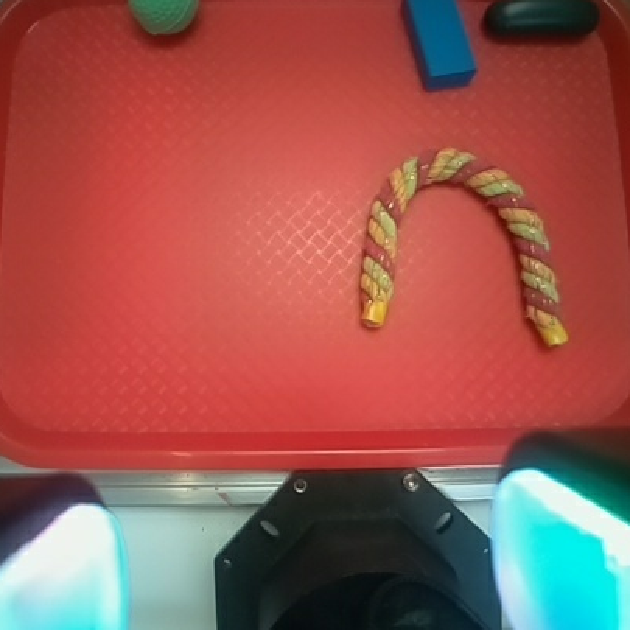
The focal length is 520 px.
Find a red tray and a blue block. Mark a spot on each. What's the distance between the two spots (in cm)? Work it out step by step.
Red tray: pixel (153, 259), depth ≈ 29.9 cm
Blue block: pixel (439, 35), depth ≈ 30.1 cm
Difference across the image ≈ 21.7 cm
Depth difference = 30.1 - 29.9 = 0.2 cm
Distance = sqrt(difference across the image^2 + depth difference^2) = sqrt(21.7^2 + 0.2^2) = 21.7 cm
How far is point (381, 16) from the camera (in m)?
0.316
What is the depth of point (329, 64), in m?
0.312
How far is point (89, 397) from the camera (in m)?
0.292
